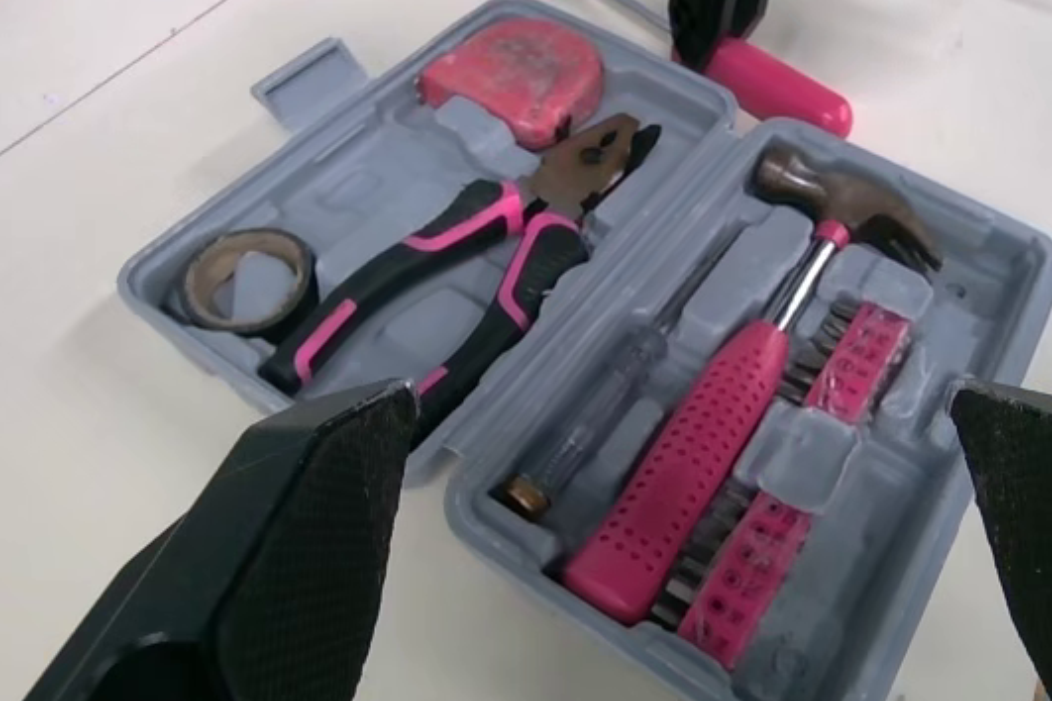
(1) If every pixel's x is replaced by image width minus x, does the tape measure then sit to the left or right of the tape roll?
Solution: Left
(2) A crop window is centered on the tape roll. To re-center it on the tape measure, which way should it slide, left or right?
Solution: Right
